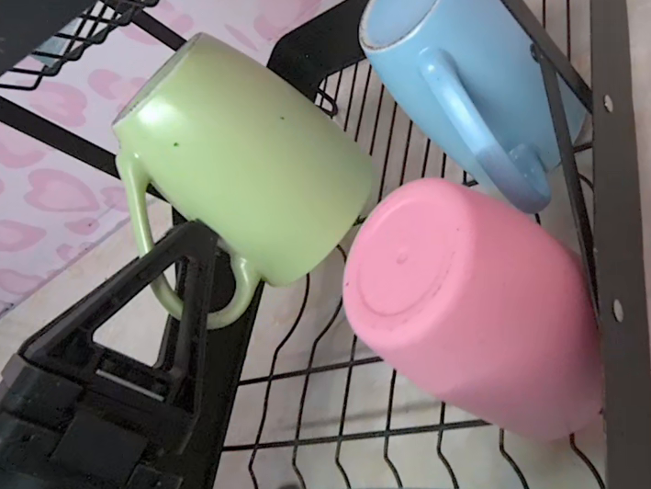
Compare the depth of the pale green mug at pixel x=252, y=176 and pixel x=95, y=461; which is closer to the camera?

pixel x=95, y=461

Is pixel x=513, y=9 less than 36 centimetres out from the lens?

yes

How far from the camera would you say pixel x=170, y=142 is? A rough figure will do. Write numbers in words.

thirty centimetres

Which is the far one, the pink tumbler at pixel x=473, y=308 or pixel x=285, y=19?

pixel x=285, y=19

